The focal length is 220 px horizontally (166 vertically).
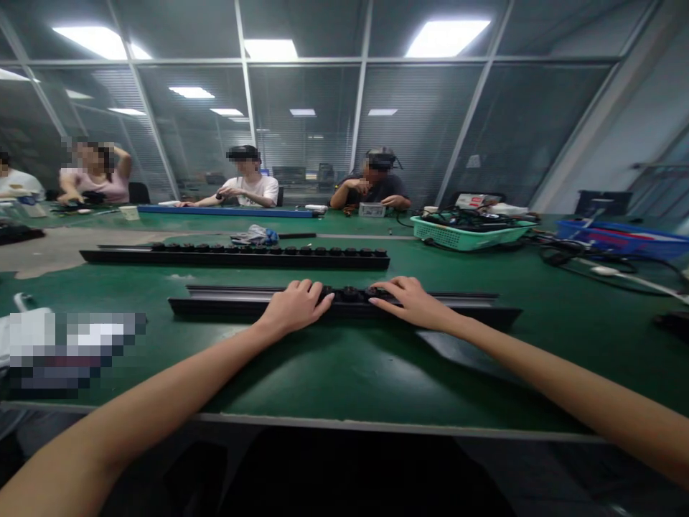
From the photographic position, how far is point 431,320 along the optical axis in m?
0.33

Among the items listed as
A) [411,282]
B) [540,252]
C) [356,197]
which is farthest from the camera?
[356,197]

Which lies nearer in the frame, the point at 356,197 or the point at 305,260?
the point at 305,260

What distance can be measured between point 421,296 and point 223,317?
0.35m

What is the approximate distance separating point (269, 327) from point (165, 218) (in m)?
1.62

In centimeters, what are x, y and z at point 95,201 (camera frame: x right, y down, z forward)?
(-187.4, -57.9, 148.3)

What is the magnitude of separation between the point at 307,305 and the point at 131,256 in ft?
2.02

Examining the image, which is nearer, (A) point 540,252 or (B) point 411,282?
(B) point 411,282

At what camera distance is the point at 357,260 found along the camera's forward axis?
650 millimetres

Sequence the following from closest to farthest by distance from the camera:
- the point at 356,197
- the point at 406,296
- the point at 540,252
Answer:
the point at 406,296
the point at 540,252
the point at 356,197

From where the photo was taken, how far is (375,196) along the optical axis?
1775mm

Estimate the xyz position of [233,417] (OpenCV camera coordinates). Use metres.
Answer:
(-0.120, 0.229, 0.220)

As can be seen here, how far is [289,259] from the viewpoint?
636 mm

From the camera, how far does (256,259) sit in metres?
0.62

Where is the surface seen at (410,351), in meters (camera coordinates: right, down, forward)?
(0.097, 0.184, 0.342)

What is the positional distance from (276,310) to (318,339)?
93 millimetres

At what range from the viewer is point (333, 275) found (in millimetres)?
595

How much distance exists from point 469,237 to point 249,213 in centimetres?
116.2

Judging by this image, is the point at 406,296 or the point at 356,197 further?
the point at 356,197

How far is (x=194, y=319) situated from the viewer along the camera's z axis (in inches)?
14.83

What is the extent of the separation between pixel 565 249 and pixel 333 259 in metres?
0.84

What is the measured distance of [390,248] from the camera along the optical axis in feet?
2.80

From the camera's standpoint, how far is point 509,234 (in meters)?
0.92
